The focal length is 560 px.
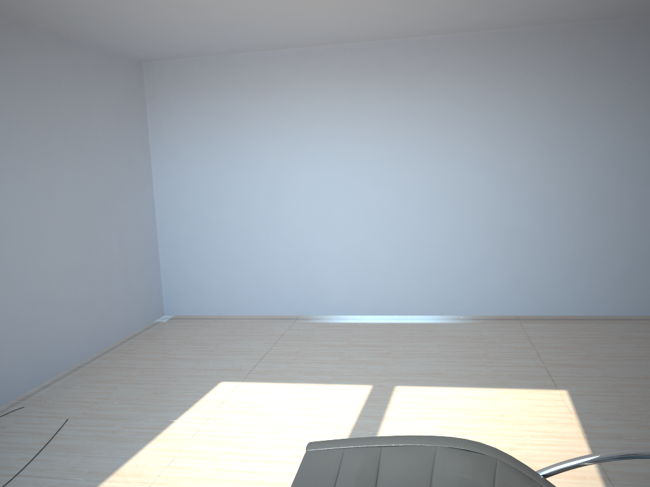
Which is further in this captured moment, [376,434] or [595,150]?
[595,150]

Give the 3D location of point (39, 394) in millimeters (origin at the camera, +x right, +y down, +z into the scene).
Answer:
(-2254, 1188, 4437)

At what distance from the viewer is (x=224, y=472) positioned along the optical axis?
3129 millimetres

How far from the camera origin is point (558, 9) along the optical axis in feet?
16.2

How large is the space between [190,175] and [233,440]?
142 inches

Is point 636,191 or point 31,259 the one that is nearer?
point 31,259

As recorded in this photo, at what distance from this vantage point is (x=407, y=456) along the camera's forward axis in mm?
1814

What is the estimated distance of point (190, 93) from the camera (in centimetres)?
621

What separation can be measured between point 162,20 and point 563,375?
14.0ft

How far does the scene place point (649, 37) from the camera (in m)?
5.31

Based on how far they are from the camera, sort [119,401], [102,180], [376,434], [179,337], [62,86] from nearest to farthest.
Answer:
[376,434], [119,401], [62,86], [102,180], [179,337]

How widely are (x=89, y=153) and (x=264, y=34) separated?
1.98 metres

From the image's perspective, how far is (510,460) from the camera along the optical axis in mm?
1861

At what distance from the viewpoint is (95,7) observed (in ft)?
13.9

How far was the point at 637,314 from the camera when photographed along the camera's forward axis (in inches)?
223

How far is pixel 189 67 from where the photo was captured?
243 inches

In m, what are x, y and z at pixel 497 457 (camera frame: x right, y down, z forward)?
(0.57, 0.70, 1.85)

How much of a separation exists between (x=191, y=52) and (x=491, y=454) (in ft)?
17.2

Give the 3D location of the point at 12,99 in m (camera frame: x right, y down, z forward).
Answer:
(-2.39, -1.10, 4.30)

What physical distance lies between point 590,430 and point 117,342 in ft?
14.2

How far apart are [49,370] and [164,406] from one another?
4.11 ft

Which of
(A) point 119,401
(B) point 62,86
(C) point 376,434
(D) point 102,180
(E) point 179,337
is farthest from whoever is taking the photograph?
(E) point 179,337

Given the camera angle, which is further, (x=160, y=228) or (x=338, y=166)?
(x=160, y=228)
